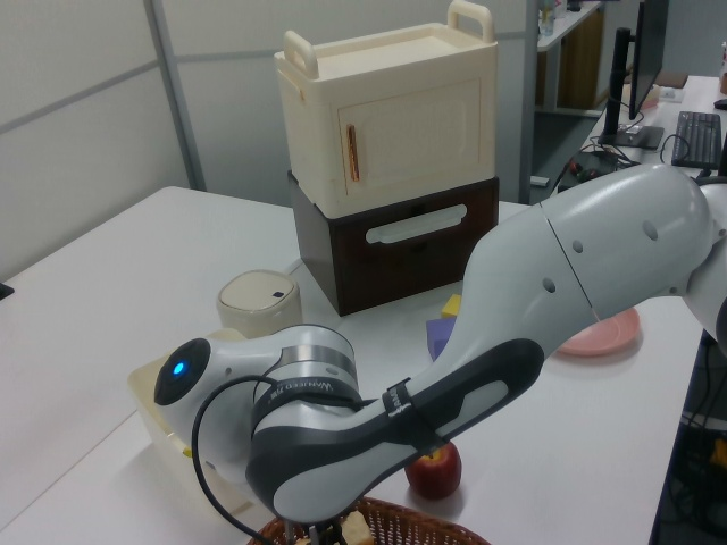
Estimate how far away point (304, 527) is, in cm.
73.8
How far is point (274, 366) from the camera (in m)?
0.61
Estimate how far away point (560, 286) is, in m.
0.53
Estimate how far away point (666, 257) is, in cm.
51.4
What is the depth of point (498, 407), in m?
0.55
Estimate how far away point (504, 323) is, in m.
0.52
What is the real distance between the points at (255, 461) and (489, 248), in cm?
25.4
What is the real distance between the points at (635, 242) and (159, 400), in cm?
41.2
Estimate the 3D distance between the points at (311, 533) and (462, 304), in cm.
33.9
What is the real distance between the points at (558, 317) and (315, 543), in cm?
37.4
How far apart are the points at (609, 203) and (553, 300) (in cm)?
8.3
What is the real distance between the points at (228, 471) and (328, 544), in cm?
15.1
